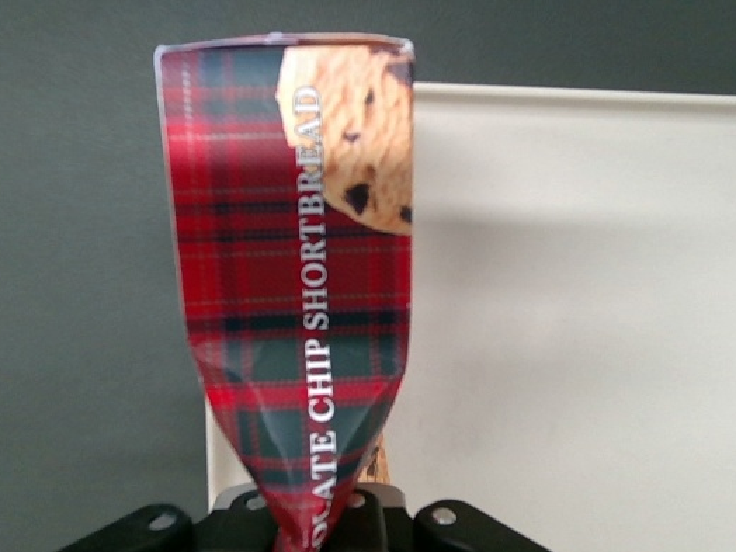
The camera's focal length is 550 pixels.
- I wonder if the tray at (603, 353) is further away from the camera than the plaid carton at (299, 257). Yes or no?
- Yes.
- What's the distance between the point at (392, 377) and the plaid carton at (299, 257)?
- My estimate is 1.0 inches.
- Of the point at (392, 377) and the point at (573, 284), which one is farther from the camera?
- I think the point at (573, 284).
- Is the point at (166, 45) more in the foreground than the point at (243, 504)? Yes or no?
- No.
- Estimate the camera's range to the point at (649, 235).
- Roughly 9.1 inches from the viewpoint.
